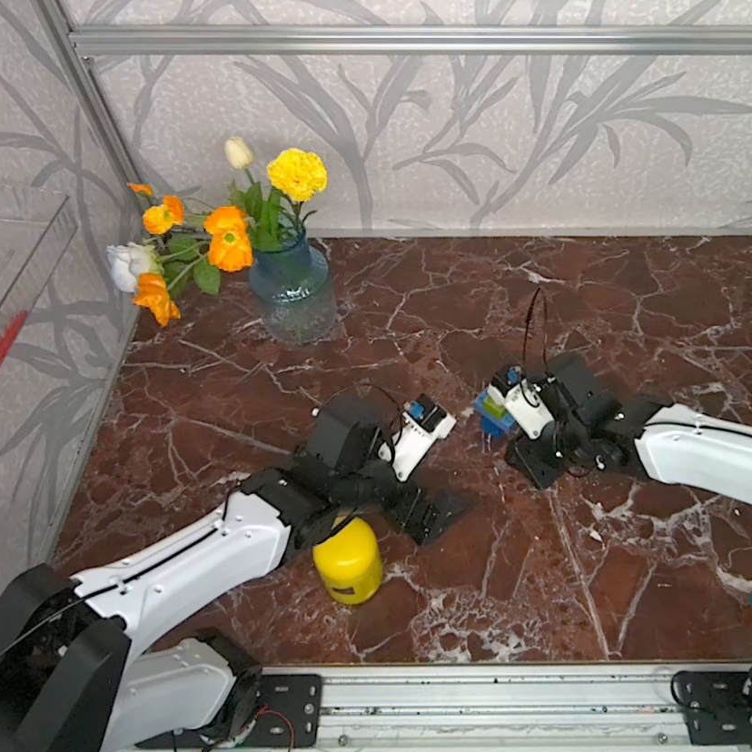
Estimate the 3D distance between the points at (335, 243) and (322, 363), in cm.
25.3
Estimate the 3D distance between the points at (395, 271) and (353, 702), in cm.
65.9
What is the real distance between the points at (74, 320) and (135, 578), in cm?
66.0
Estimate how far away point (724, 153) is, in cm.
115.6
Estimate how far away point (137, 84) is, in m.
1.031
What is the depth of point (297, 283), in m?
0.996
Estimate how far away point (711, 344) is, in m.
1.085
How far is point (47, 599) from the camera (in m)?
0.437
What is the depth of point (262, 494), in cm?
61.8
